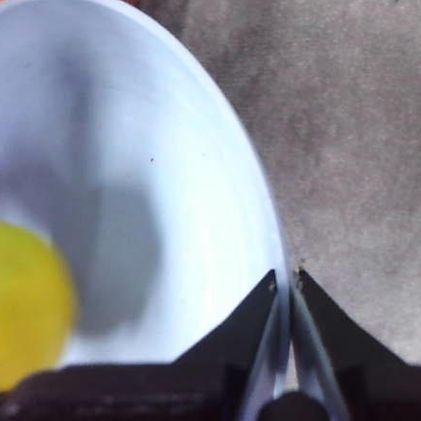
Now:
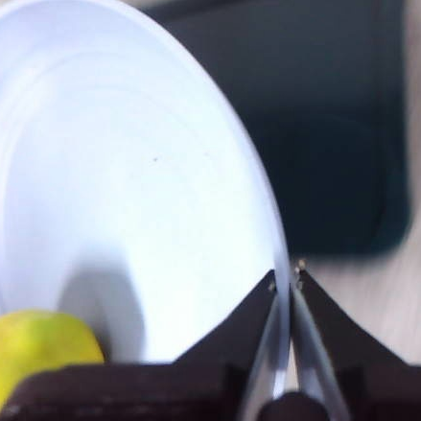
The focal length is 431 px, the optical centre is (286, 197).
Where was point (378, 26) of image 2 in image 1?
out of view
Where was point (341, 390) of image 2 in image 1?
on the gripper
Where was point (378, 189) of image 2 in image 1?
out of view
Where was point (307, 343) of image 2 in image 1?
on the gripper
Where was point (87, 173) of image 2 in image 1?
out of view
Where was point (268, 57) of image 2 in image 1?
out of view
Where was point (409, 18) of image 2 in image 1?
out of view
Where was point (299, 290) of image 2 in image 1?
on the gripper
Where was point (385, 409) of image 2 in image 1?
on the gripper
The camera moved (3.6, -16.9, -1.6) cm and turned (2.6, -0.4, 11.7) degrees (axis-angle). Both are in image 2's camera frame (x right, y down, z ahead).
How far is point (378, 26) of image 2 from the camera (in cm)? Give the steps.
In image 1: out of view, so can't triangulate
Depth by eye ≈ 21.8 cm
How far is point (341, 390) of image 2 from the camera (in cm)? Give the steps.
In image 1: it moves with the camera, so can't triangulate
Depth by eye ≈ 7.0 cm
